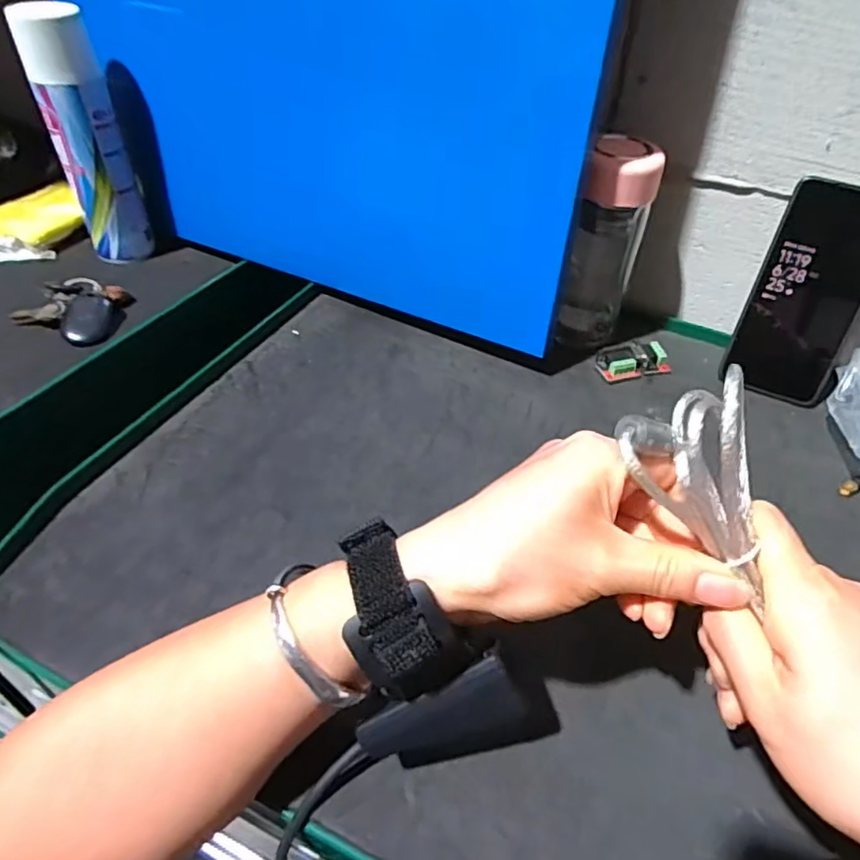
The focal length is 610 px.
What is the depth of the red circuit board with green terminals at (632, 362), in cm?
50.8
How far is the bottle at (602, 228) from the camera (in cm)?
48.3
